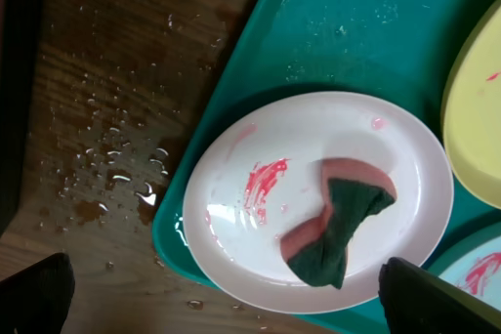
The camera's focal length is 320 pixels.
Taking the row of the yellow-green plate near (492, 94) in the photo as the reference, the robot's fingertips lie below it.
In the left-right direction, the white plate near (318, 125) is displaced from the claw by 6.2 cm to the right.
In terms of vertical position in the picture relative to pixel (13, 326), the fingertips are further up.
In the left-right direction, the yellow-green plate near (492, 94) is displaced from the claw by 16.8 cm to the right.
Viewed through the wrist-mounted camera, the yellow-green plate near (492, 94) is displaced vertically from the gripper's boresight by 2.2 cm up.
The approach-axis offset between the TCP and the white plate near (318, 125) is 13.0 cm.
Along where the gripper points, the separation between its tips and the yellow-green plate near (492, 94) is 12.6 cm.
